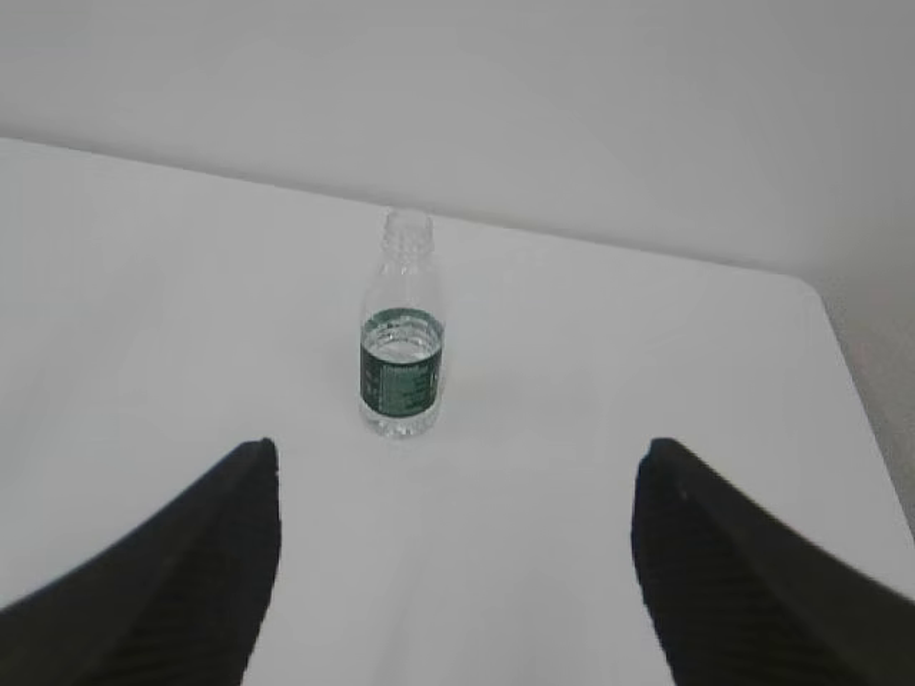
Lateral offset direction of the bottle at (402,333) relative to the TCP: left or right?
left
Along the gripper's forward direction, how far do the fingertips have left to the bottle at (402,333) (cm)?
31.6
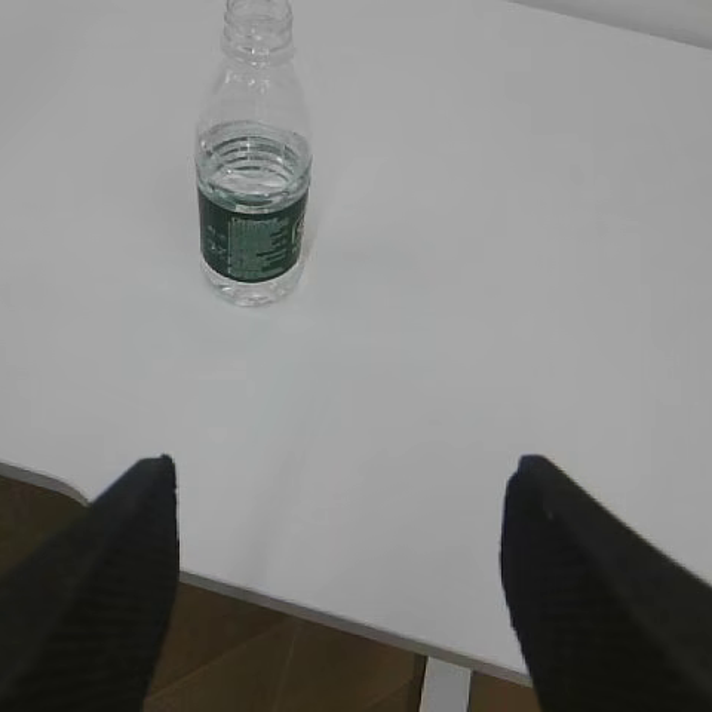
Lateral offset direction of the bottle at (254,169) relative to the TCP: left or right?
left
Along the gripper's forward direction, how far do the fingertips have left to the bottle at (254,169) (cm)?
26.0
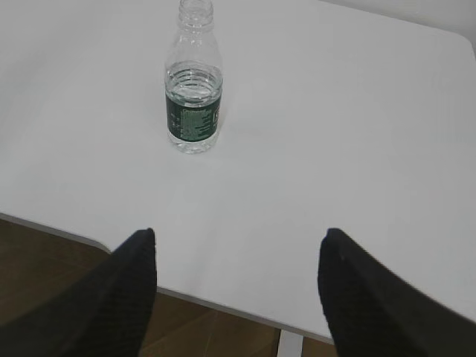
Lateral offset direction of the bottle at (194,83) relative to the TCP: left or right?
left
Along the gripper's forward direction, how far do the fingertips have left to the bottle at (194,83) (cm)?
26.0
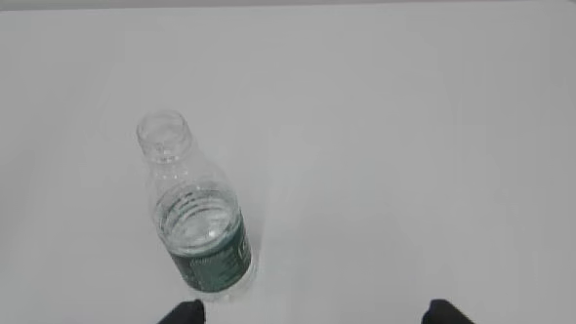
Lateral offset direction of the bottle at (197,220) relative to the TCP: left or right?
left
Along the gripper's forward direction, how far do the fingertips have left to the bottle at (197,220) (cm)?
19.4
